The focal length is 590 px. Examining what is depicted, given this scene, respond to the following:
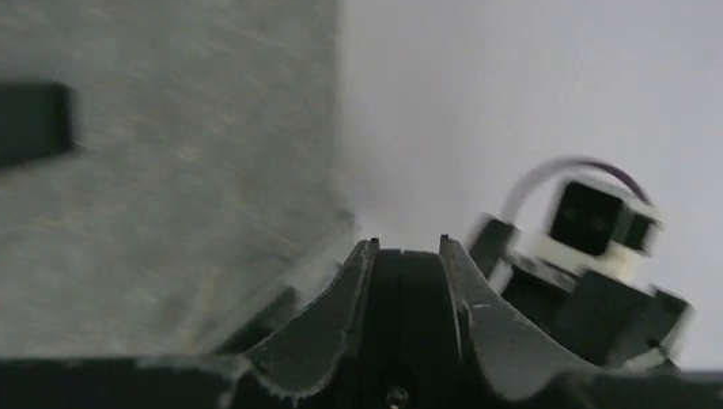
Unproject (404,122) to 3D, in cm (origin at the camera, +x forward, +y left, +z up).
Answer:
(75.3, -5.7, 10.6)

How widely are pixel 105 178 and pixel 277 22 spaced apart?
0.801 feet

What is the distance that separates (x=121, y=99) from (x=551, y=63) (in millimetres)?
490

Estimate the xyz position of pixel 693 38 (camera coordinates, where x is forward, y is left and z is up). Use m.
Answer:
(0.610, -0.370, 0.185)

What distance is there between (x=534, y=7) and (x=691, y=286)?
0.392 m

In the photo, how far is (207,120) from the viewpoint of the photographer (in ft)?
1.479

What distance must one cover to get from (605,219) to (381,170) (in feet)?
1.526

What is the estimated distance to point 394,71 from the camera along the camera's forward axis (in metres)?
0.736

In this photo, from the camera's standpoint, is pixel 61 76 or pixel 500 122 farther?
pixel 500 122

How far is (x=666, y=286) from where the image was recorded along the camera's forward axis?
27.64 inches

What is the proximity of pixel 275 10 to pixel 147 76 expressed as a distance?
18.5cm

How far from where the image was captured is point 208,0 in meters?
0.433

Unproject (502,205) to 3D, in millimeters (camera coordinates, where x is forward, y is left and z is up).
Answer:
(743, -182, -1)

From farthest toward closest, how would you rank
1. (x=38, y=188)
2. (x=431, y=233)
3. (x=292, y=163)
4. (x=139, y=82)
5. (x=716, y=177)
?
(x=431, y=233) > (x=716, y=177) > (x=292, y=163) > (x=139, y=82) > (x=38, y=188)

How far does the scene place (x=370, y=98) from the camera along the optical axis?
0.757 meters

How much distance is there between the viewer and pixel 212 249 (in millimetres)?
483

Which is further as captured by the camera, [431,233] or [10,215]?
[431,233]

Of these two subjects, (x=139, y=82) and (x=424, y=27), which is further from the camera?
(x=424, y=27)

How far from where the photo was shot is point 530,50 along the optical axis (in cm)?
67.3

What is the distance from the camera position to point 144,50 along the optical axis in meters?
0.376

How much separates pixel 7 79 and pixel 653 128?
626 millimetres

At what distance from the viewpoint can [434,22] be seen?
0.701 meters

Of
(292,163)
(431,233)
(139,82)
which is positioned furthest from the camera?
(431,233)
